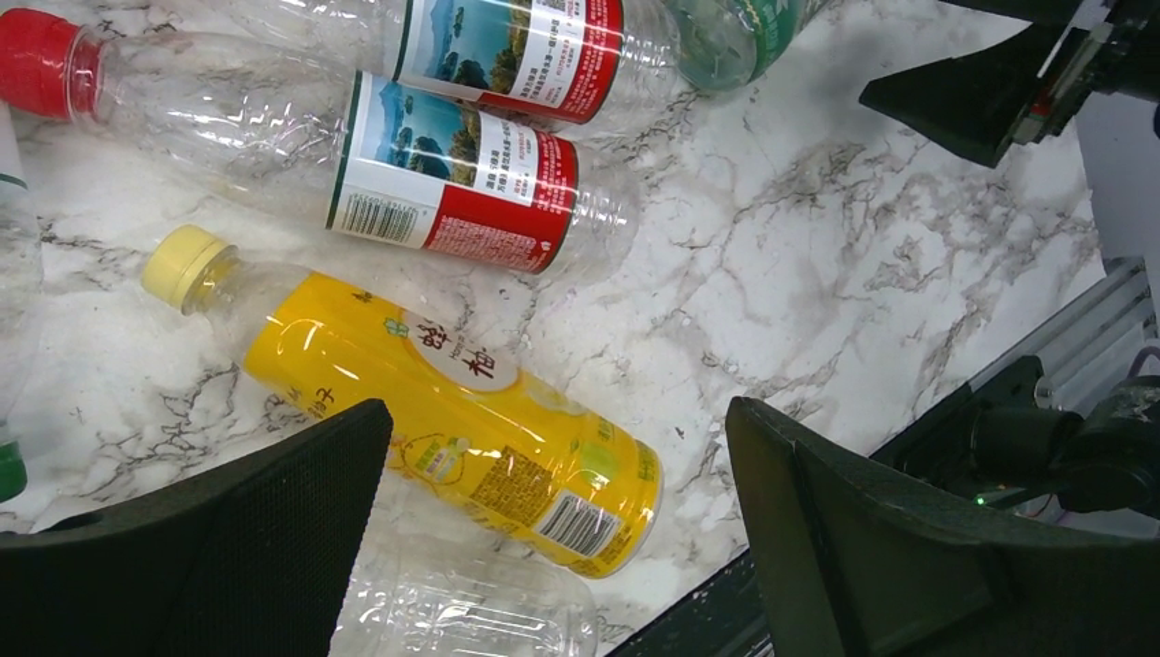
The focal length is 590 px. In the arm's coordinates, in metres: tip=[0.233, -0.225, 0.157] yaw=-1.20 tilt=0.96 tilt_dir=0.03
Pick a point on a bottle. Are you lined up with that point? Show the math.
Bottle: at (501, 445)
Where the gripper would land if lowered vertically: (463, 385)
Error right in the picture ≈ 0.013 m
Error up in the picture ≈ -0.023 m
Picture right, in the arm's axes = (cos(yaw), sin(yaw)) = (cos(-1.20), sin(-1.20)) = (0.362, -0.932)
Picture up, in the arm's axes = (-sin(yaw), cos(yaw)) = (0.932, 0.362)
Move = error right * picture right + error up * picture up = 0.013 * (0.362, -0.932) + (-0.023) * (0.932, 0.362) = (-0.017, -0.020) m
Target = tip + move = (0.233, -0.225) + (-0.017, -0.020) = (0.216, -0.245) m
Length of the move = sqrt((-0.017)^2 + (-0.020)^2) = 0.026 m
Lined up (within 0.02 m)? 0.026 >= 0.02, so no
